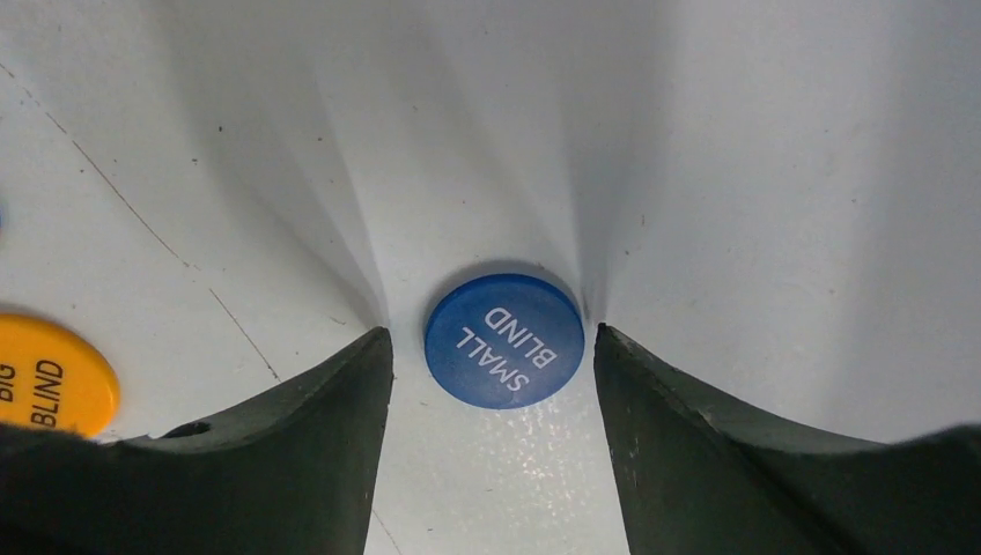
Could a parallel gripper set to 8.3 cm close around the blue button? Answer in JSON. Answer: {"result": true}
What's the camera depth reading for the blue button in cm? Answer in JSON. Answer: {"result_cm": 14.8}
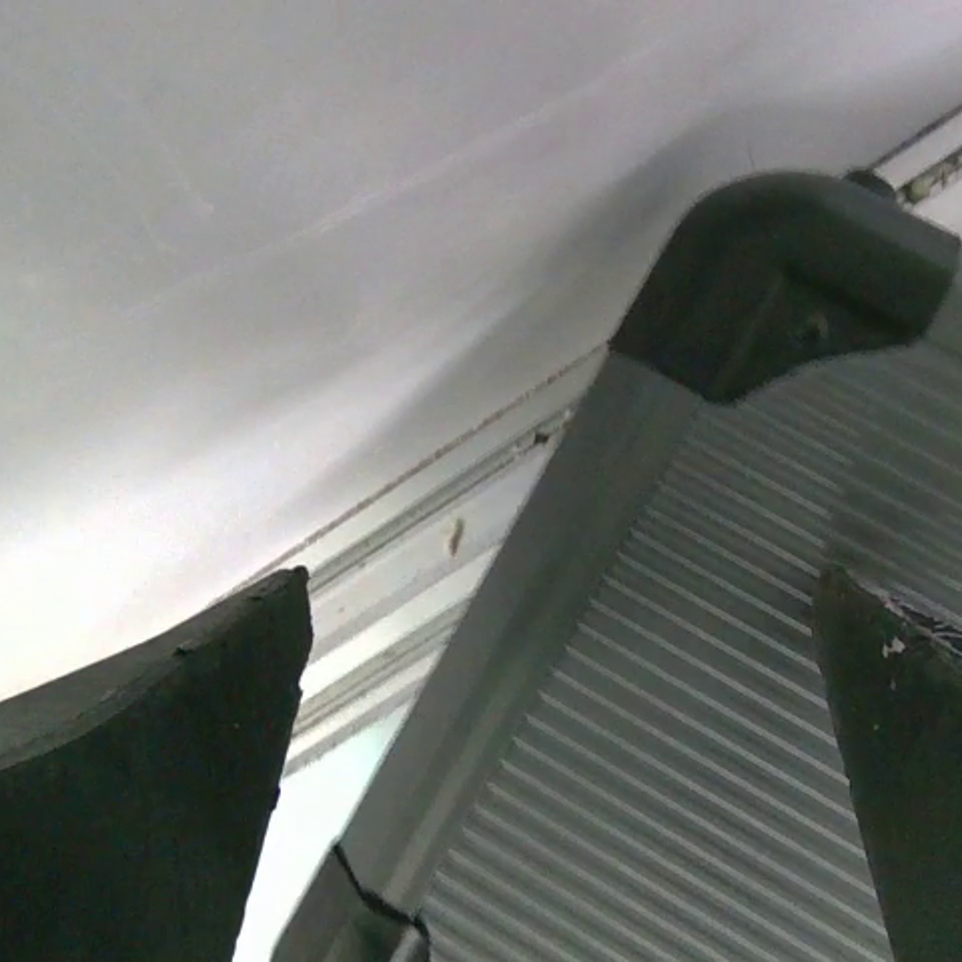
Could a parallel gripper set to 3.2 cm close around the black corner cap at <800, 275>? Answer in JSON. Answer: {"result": false}
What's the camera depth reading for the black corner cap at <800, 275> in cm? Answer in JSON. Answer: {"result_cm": 15.7}
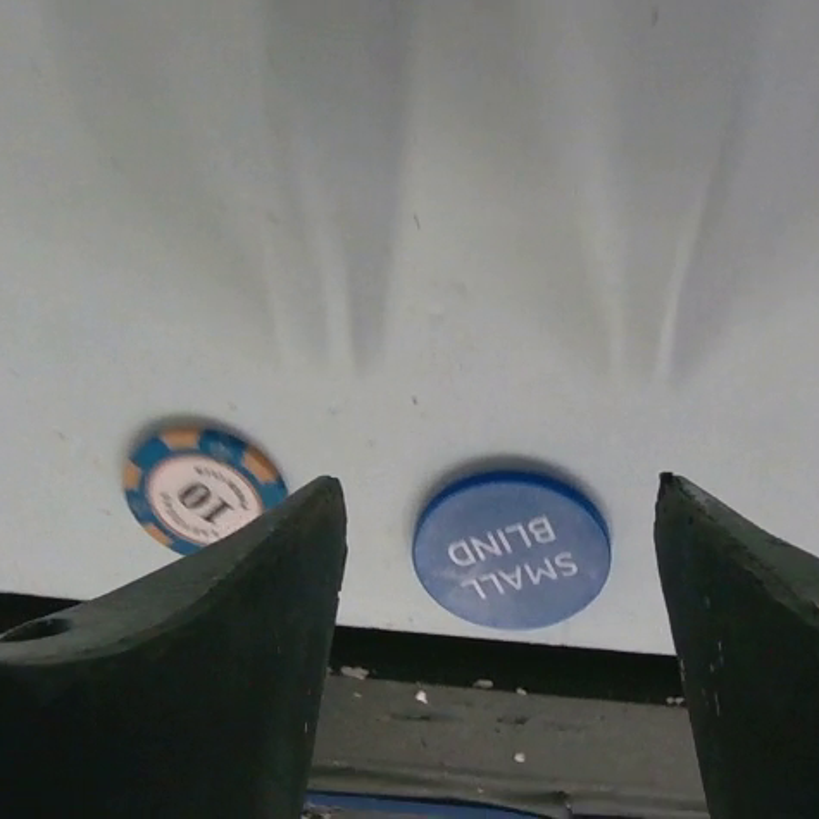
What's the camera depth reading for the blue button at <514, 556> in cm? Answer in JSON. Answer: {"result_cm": 18.3}
